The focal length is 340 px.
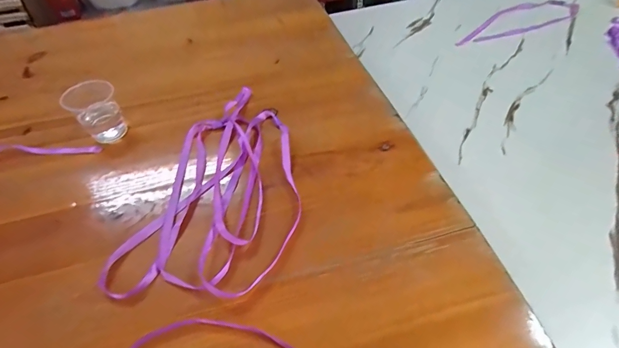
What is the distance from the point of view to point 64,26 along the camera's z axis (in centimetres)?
73.4

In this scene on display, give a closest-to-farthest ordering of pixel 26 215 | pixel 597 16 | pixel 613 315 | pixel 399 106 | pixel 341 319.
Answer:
pixel 341 319, pixel 613 315, pixel 26 215, pixel 399 106, pixel 597 16

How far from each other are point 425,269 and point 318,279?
10.8 cm

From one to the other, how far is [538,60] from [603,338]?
0.50 m

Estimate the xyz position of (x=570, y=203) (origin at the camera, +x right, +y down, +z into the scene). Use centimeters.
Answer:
(33.4, 3.7, 43.7)

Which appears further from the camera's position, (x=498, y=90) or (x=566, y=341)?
(x=498, y=90)

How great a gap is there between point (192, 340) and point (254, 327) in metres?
0.06

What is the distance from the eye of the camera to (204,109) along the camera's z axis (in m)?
0.51

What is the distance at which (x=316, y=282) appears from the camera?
0.34 metres

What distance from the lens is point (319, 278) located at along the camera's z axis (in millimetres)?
341

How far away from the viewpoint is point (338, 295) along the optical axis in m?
0.33

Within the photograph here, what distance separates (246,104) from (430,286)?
354 millimetres

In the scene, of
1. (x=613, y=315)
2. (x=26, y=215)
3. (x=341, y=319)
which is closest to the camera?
(x=341, y=319)

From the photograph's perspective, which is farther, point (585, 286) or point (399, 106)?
point (399, 106)

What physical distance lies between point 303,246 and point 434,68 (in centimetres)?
45.2

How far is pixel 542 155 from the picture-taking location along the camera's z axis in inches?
19.25

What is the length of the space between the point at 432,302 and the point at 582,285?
190 millimetres

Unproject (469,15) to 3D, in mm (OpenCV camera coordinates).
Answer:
(348, -346, 741)

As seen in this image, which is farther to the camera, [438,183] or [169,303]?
[438,183]

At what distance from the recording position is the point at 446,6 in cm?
77.0

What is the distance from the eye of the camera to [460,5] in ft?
2.52

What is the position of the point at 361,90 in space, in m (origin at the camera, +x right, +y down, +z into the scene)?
(0.079, -0.128, 0.523)

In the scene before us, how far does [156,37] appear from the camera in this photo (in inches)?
30.54
